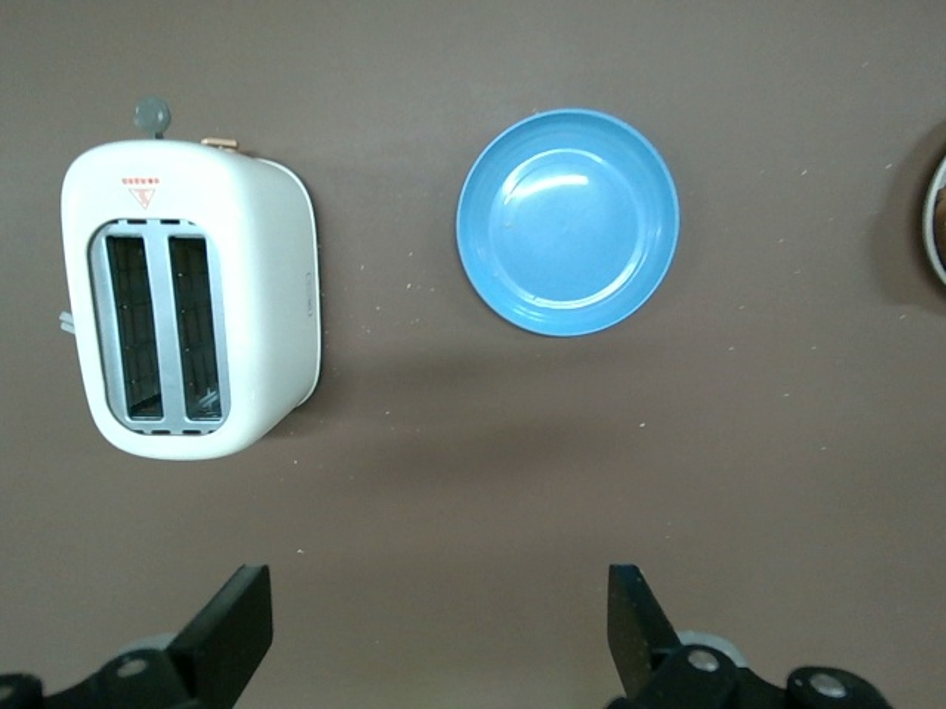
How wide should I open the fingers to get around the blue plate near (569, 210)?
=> 0.198 m
